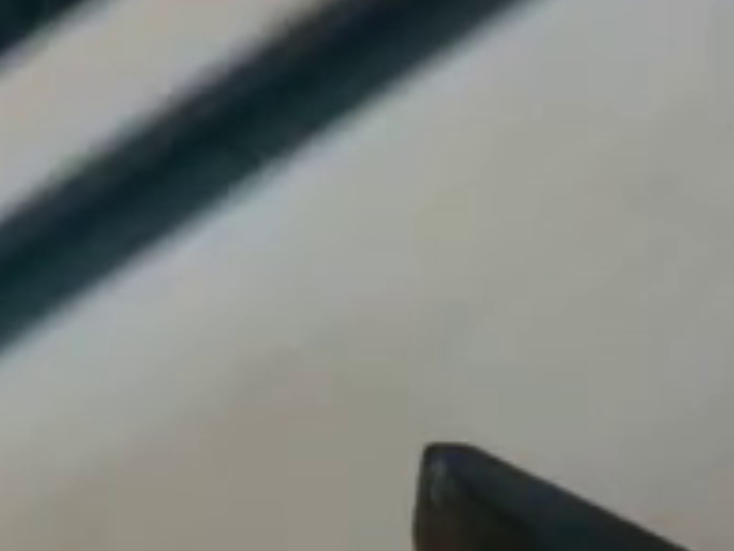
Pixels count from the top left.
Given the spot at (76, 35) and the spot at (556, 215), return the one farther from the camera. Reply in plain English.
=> The spot at (76, 35) is deeper.
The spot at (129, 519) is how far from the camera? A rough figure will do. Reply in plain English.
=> The camera is 16 centimeters from the spot at (129, 519).
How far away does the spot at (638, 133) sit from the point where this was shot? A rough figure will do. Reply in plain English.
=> Maybe 18 centimeters.
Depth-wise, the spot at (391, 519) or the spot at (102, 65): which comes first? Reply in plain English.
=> It's the spot at (391, 519).
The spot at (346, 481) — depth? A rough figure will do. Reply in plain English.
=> Maybe 17 centimeters.
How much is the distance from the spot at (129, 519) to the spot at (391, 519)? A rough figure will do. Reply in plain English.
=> The distance is about 3 centimeters.
